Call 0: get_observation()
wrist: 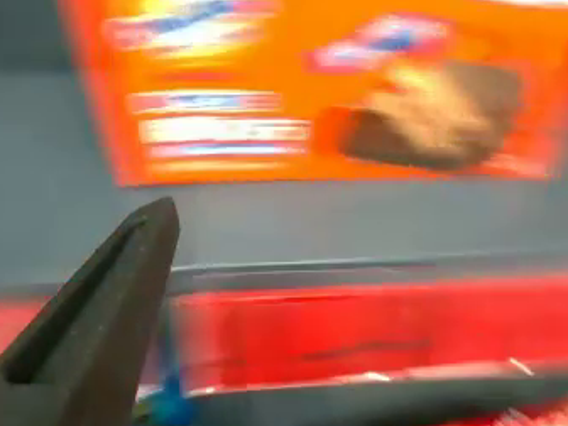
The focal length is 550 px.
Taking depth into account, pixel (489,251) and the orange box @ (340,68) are 8.8 cm apart.
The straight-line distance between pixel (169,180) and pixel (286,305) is 7.2 cm.
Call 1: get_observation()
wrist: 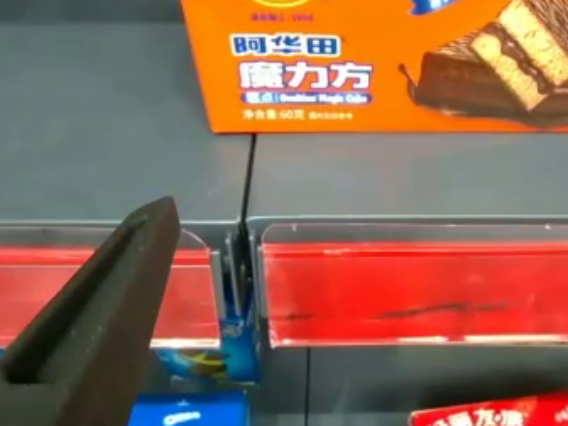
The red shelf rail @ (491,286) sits 18.5 cm from the camera.
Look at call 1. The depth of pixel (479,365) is 52.4 cm.
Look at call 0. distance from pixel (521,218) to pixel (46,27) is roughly 25.9 cm
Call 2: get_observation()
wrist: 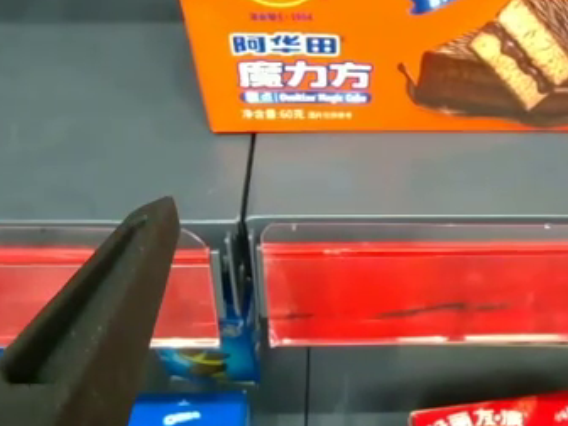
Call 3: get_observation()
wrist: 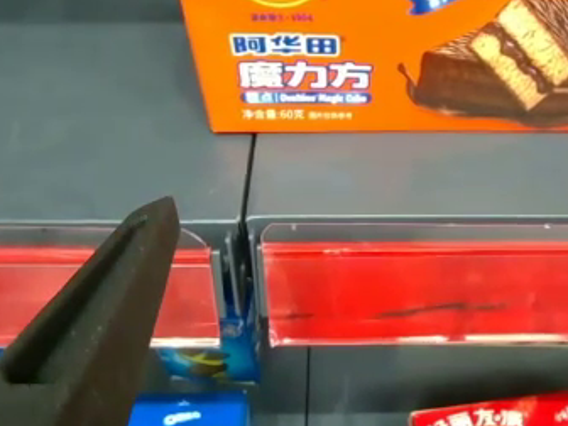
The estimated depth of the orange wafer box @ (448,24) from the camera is 17.9 cm.
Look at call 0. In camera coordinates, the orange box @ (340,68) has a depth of 19.4 cm.
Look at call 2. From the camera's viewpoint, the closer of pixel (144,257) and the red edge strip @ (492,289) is pixel (144,257).
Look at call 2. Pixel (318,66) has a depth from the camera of 19.6 cm.
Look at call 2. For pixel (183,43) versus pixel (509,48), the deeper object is pixel (183,43).
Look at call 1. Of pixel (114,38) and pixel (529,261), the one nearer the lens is pixel (529,261).
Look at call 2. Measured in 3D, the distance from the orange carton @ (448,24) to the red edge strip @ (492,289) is 9.1 cm.
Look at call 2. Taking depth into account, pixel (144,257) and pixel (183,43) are 18.5 cm apart.
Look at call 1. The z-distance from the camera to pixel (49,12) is 29.0 cm.
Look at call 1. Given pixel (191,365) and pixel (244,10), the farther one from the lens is pixel (191,365).
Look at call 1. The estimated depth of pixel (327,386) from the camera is 53.9 cm.
